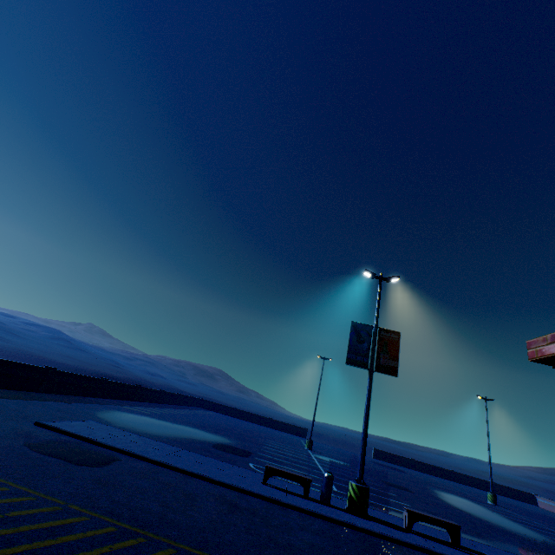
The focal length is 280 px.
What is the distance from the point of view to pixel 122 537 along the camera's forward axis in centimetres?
485

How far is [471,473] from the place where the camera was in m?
67.5

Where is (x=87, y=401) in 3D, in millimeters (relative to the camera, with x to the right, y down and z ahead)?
(-13033, 8520, 19000)

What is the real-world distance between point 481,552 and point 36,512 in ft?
43.5

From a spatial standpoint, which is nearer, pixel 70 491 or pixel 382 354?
pixel 70 491

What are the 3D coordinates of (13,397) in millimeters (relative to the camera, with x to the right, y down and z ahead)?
(-13032, 5928, 13695)

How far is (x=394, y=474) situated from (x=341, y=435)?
3996 centimetres

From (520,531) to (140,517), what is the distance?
75.5 feet

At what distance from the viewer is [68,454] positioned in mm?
8055

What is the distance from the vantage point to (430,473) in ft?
145

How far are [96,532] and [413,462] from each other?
53702 mm

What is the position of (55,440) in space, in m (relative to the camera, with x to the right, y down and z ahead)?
(-7.18, 5.27, 8.95)

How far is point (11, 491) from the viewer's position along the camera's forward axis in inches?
209

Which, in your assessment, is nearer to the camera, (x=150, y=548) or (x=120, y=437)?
(x=150, y=548)

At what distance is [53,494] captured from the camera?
5.61 metres

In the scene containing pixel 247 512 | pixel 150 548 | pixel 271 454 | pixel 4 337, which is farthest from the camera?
pixel 4 337

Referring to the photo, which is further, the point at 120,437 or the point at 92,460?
the point at 120,437

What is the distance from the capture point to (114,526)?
5.10 m

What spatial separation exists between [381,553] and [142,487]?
6.54m

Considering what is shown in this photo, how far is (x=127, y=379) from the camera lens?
38875 mm

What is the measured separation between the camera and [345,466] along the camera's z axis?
79.5ft

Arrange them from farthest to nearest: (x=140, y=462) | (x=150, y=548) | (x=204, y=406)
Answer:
(x=204, y=406) → (x=140, y=462) → (x=150, y=548)

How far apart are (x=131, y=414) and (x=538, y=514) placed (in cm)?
4289
